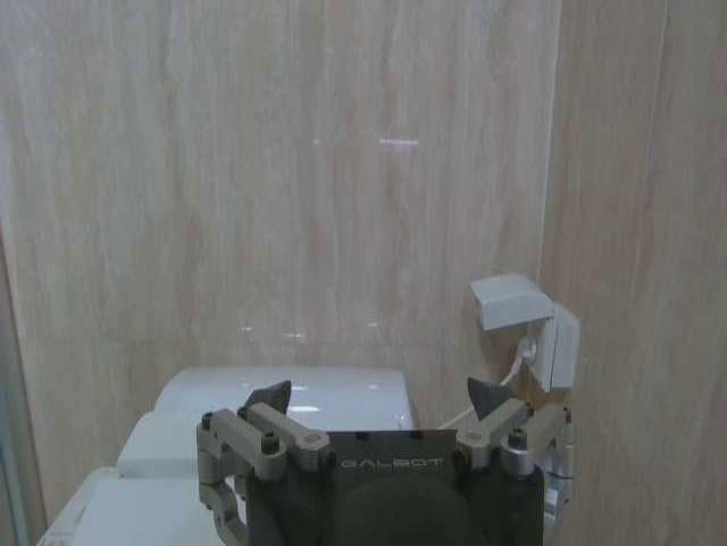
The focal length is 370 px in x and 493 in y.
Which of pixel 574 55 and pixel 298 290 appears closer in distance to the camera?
pixel 574 55

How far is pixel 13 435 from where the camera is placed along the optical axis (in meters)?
0.743

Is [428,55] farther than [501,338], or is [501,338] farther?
[501,338]

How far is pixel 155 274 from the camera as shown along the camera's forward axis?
2.320 ft

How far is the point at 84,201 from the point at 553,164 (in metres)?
0.864

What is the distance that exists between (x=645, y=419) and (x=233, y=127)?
0.698m

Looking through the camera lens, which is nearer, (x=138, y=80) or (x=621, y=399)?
(x=621, y=399)

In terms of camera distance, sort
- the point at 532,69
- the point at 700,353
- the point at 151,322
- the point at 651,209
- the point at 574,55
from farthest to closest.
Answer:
the point at 151,322, the point at 532,69, the point at 574,55, the point at 651,209, the point at 700,353

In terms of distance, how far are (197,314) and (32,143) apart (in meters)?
0.371

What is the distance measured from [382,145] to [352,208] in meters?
0.101

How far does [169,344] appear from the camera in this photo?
28.78 inches

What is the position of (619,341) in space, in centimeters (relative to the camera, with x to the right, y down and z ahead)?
(32.8, 6.1, 47.4)

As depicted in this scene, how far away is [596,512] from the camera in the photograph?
523 millimetres

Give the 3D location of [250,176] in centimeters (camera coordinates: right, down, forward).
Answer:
(-21.5, -14.1, 67.6)

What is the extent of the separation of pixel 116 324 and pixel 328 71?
555mm

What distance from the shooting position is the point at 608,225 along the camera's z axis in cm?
49.9

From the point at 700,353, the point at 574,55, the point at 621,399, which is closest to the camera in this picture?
the point at 700,353

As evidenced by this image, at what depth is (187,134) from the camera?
66.4 centimetres

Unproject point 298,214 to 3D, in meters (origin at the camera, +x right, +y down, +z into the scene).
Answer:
(-0.129, -0.091, 0.687)

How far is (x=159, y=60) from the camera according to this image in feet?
2.114

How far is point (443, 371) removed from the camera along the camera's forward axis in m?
0.745

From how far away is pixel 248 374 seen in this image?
2.122 ft

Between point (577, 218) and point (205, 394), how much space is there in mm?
627
